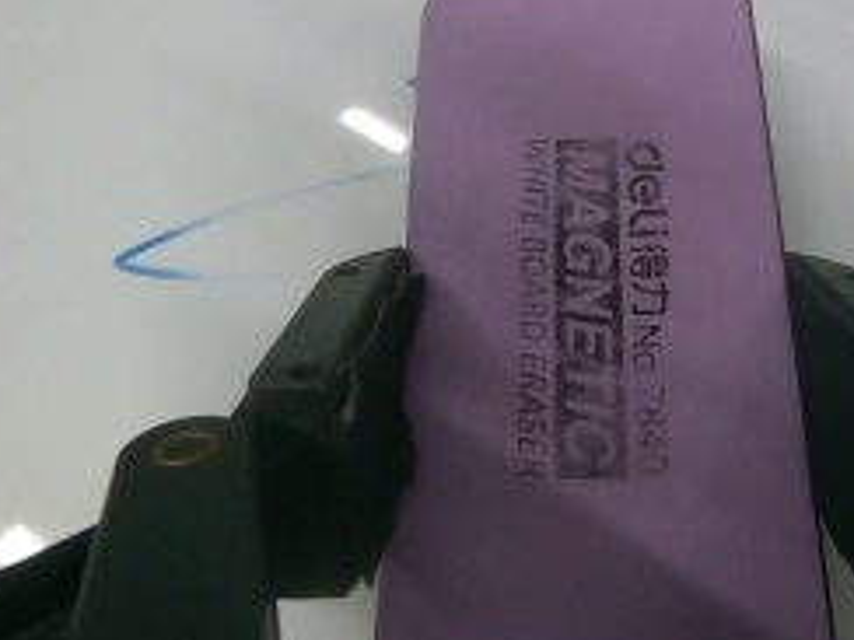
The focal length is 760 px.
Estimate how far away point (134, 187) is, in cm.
14.5
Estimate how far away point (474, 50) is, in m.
0.098
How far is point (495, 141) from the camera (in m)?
0.094
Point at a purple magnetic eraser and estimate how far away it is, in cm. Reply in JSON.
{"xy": [603, 561], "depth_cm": 7.9}
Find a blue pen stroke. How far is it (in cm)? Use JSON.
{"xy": [127, 260], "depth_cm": 13.9}
